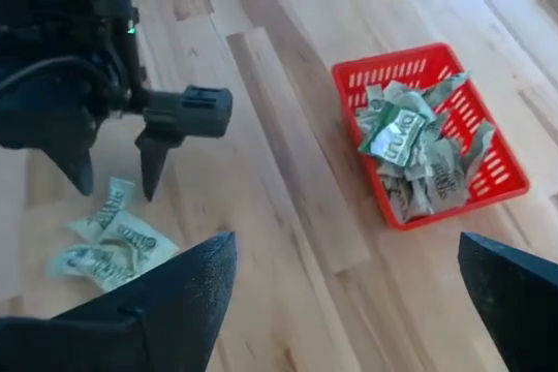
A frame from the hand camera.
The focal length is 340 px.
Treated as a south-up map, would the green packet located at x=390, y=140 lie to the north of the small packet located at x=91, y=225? no
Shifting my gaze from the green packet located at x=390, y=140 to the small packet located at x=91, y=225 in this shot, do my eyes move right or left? left
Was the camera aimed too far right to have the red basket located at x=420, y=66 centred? no
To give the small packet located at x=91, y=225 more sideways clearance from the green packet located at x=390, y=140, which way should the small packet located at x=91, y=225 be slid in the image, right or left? left
